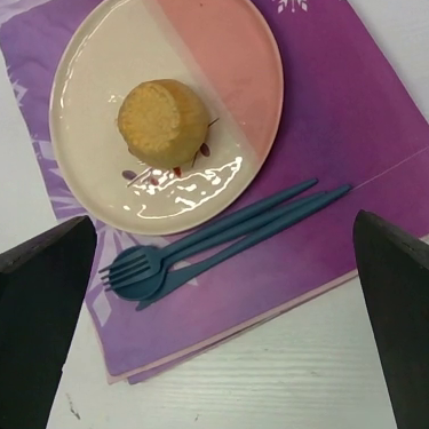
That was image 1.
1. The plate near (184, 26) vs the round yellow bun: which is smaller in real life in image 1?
round yellow bun
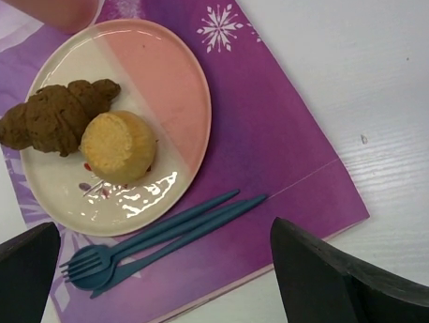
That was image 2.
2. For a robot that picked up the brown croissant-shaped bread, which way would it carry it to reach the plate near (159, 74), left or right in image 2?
right
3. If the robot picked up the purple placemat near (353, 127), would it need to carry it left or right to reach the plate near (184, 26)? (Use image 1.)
left
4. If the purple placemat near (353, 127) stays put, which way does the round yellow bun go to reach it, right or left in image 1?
right
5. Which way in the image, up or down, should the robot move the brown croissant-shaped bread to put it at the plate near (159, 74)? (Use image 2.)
up
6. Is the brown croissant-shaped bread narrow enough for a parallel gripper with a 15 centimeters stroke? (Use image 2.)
Yes
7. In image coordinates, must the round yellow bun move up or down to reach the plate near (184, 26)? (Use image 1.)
up
